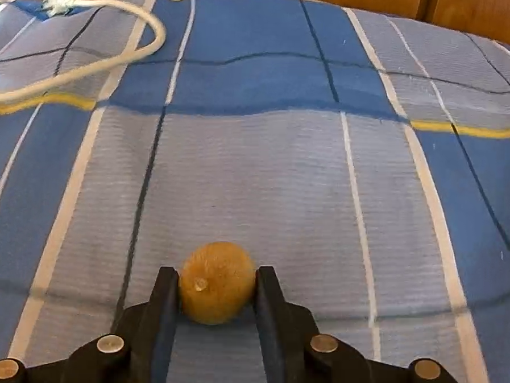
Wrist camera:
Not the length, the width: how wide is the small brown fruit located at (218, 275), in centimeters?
~2.4 centimeters
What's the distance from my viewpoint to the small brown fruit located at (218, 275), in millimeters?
~106 millimeters
